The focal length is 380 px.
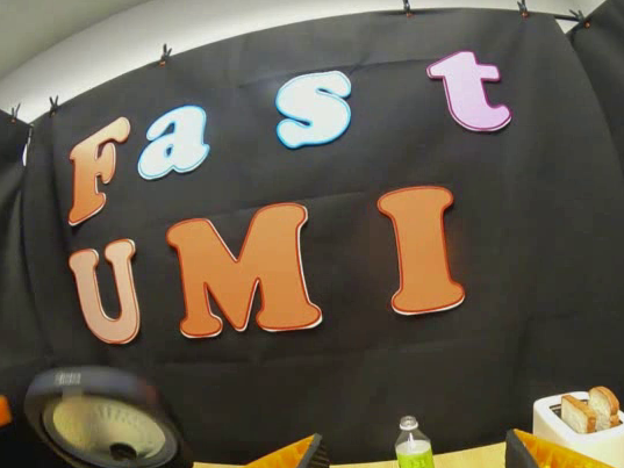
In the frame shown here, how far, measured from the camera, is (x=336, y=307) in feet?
2.49

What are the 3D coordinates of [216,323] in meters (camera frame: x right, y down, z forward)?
(-0.223, 0.218, 0.806)

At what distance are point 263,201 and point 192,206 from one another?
0.602 feet

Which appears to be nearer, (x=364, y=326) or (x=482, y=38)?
(x=364, y=326)

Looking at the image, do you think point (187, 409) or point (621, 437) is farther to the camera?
point (187, 409)

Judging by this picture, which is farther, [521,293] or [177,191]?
[177,191]

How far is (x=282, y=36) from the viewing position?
93.6cm

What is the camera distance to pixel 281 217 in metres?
0.81

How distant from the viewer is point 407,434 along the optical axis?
50.5 centimetres

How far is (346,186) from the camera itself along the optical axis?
31.42 inches

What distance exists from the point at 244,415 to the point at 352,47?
3.500 ft

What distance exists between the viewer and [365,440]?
0.70 m

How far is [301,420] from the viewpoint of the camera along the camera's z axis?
736mm

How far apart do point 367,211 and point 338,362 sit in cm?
36.5

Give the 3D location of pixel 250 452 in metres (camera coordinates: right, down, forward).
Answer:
(-0.185, 0.574, 0.750)

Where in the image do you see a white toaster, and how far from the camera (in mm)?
(587, 431), 332 mm

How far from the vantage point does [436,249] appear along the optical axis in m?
0.73

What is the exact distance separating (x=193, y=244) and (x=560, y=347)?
871mm
